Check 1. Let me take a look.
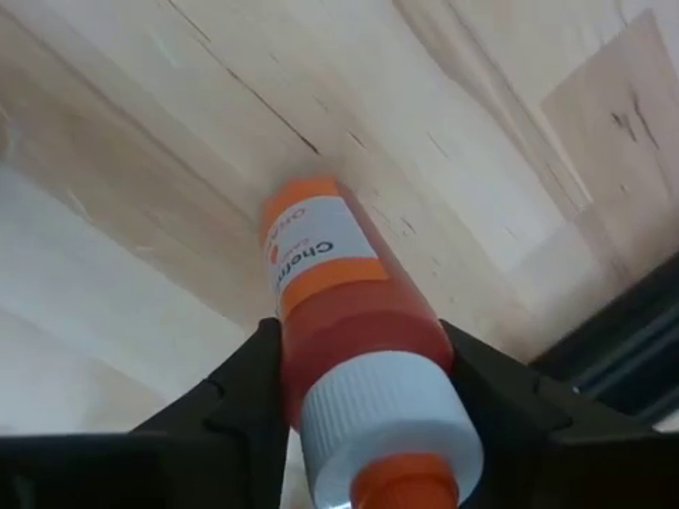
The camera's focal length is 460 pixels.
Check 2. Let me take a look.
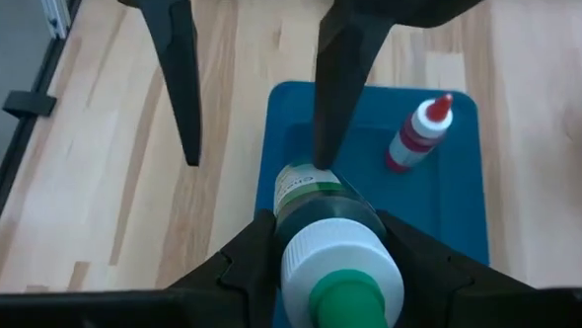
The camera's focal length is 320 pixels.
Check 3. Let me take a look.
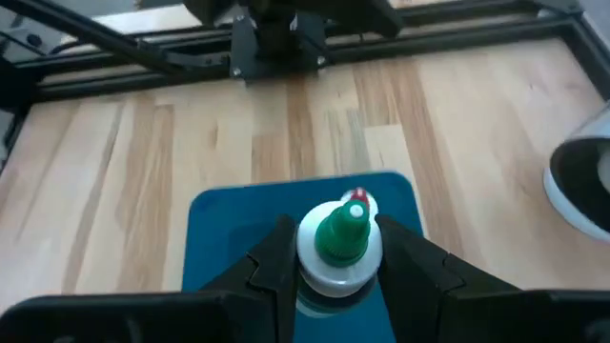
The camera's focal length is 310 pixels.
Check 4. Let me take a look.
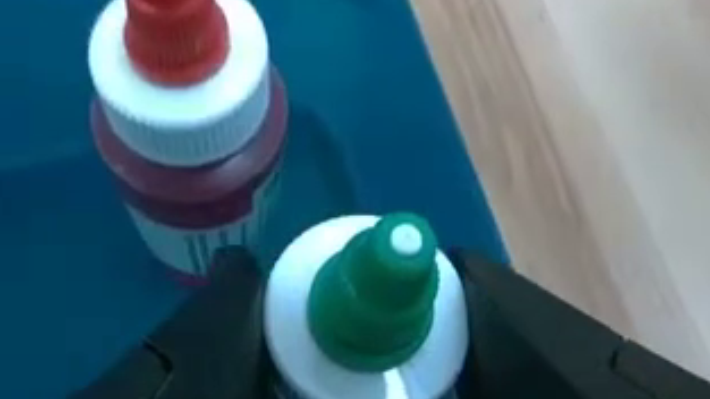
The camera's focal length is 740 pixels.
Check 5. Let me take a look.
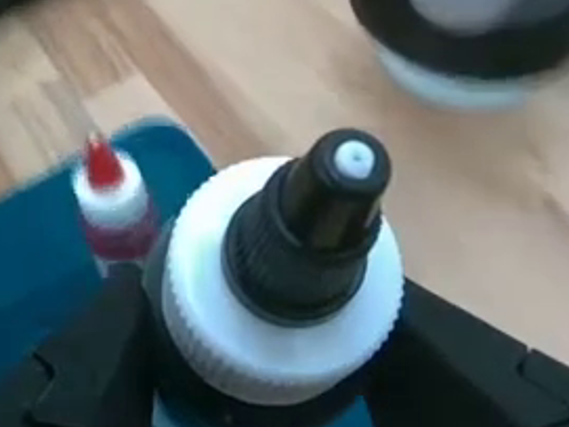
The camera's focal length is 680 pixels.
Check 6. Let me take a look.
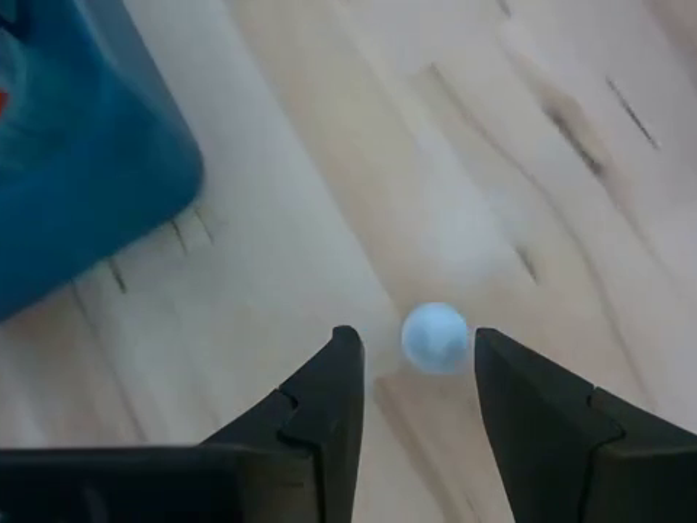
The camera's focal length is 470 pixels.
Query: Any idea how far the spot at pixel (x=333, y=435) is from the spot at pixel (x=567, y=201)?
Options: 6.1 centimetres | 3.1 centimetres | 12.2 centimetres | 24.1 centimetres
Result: 12.2 centimetres
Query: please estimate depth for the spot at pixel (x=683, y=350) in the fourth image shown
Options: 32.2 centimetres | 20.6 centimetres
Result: 20.6 centimetres
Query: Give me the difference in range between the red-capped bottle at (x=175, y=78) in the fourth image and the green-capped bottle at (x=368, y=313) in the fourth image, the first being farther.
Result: 2.4 centimetres.
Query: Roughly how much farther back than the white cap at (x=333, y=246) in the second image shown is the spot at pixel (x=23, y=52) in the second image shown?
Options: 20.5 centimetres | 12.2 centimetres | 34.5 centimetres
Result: 34.5 centimetres
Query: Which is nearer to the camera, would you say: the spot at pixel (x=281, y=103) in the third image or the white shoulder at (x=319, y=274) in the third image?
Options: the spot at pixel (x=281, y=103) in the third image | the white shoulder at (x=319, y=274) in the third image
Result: the white shoulder at (x=319, y=274) in the third image
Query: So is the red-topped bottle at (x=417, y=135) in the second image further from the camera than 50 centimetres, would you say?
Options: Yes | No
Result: No
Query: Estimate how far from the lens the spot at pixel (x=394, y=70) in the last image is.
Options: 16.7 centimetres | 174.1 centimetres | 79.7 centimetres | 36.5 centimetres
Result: 16.7 centimetres
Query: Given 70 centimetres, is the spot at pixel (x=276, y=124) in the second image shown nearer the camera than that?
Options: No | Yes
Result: Yes
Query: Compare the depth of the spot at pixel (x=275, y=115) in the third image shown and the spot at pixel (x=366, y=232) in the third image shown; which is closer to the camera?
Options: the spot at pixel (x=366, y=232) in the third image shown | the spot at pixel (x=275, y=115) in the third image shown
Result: the spot at pixel (x=366, y=232) in the third image shown
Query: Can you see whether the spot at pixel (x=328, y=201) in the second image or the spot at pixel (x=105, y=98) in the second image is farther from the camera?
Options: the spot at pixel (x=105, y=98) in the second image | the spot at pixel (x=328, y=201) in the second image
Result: the spot at pixel (x=105, y=98) in the second image
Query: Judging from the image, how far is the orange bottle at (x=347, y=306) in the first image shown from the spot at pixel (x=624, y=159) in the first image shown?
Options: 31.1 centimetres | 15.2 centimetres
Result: 15.2 centimetres
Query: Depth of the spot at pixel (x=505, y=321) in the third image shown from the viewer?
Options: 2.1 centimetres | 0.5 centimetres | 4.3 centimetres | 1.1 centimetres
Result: 4.3 centimetres
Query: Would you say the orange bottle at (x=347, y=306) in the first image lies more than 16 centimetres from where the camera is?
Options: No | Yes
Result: No
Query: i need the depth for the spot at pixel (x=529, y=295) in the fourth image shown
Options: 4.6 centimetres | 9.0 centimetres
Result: 9.0 centimetres
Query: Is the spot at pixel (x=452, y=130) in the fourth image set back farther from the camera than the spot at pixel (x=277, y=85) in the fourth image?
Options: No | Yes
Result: Yes
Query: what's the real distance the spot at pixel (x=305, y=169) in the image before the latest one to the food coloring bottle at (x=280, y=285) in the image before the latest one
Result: 1.4 centimetres.
